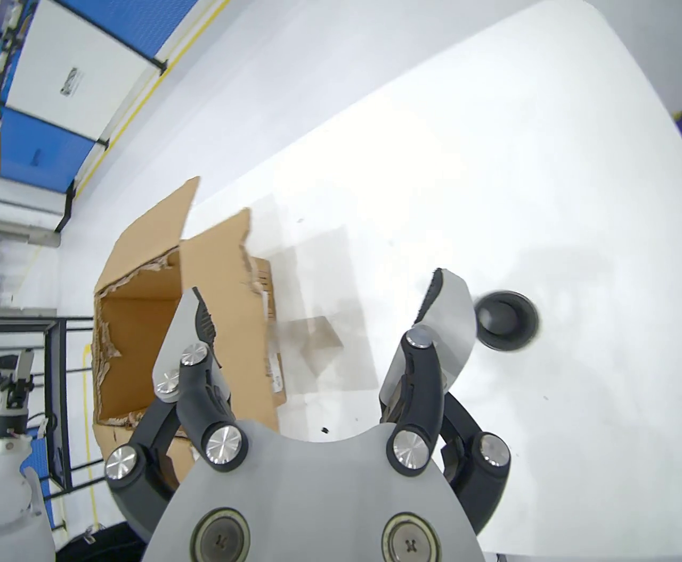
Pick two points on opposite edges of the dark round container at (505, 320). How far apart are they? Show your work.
Actual span ≈ 5.0 cm
Opposite edges: (504, 290), (510, 351)
Span in the image = √((510 - 504)² + (351 - 290)²) = 61 px
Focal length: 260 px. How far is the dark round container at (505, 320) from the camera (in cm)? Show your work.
Distance from the camera = focal length · actual span / span in the image = 260 · 5.0 / 61 = 21.3 cm
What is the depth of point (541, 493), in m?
0.226
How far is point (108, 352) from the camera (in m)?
0.448
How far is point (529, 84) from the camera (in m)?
0.269
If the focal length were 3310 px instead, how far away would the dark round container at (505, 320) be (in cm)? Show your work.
Distance from the camera = focal length · actual span / span in the image = 3310 · 5.0 / 61 = 271.3 cm
